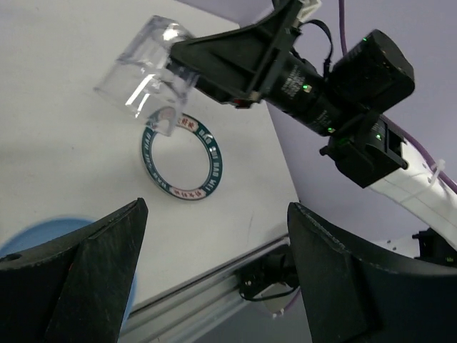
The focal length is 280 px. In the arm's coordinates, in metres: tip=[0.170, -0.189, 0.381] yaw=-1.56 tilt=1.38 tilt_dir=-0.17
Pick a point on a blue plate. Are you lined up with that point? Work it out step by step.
Blue plate: at (38, 234)
Where the gripper would land if lowered vertically: (51, 263)
Gap right in the image: about -0.028 m
Gap up in the image: about 0.036 m
Image right, in the arm's axes = (cos(yaw), sin(yaw)) = (cos(-1.56), sin(-1.56)) = (0.011, -1.000)
Image up, in the arm's axes = (-sin(yaw), cos(yaw)) = (1.000, 0.011)
Move = gap right * image right + gap up * image up = -0.028 * (0.011, -1.000) + 0.036 * (1.000, 0.011) = (0.036, 0.028) m
New position = tip + move = (0.170, -0.189) + (0.036, 0.028) = (0.206, -0.161) m
Length of the move = sqrt(0.036^2 + 0.028^2) = 0.046 m
Lined up (within 0.02 m)? 0.046 >= 0.02, so no
